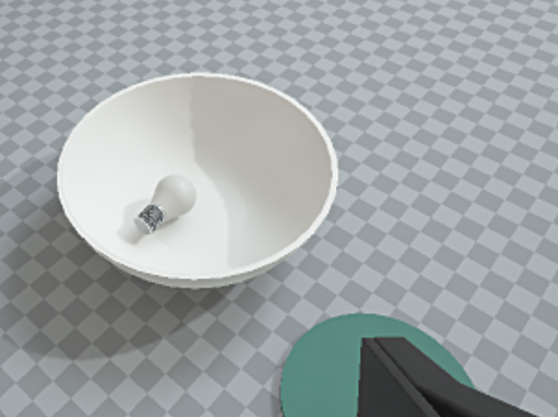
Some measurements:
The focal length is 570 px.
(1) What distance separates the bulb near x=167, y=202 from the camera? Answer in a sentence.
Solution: The camera's distance to the bulb near x=167, y=202 comes out to 12.7 inches.
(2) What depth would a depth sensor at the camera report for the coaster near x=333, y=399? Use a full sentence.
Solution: The camera is separated from the coaster near x=333, y=399 by 11.3 inches.
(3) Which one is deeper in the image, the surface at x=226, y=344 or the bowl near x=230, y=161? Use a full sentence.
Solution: From the camera's viewpoint, the farther of the bowl near x=230, y=161 and the surface at x=226, y=344 is the bowl near x=230, y=161.
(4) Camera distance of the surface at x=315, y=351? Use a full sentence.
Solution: From where the picture was taken, the surface at x=315, y=351 is about 11.8 inches away.
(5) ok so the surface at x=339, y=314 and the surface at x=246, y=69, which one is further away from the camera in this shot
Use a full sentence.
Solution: From the camera's viewpoint, the farther of the surface at x=339, y=314 and the surface at x=246, y=69 is the surface at x=246, y=69.
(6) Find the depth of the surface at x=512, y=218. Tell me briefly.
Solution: The surface at x=512, y=218 sits 14.7 inches from the camera.
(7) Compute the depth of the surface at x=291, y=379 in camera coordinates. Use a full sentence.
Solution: From where the picture was taken, the surface at x=291, y=379 is about 11.4 inches away.
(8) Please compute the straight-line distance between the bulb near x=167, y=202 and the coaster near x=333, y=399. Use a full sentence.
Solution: The actual distance between the bulb near x=167, y=202 and the coaster near x=333, y=399 is close to 5.4 inches.
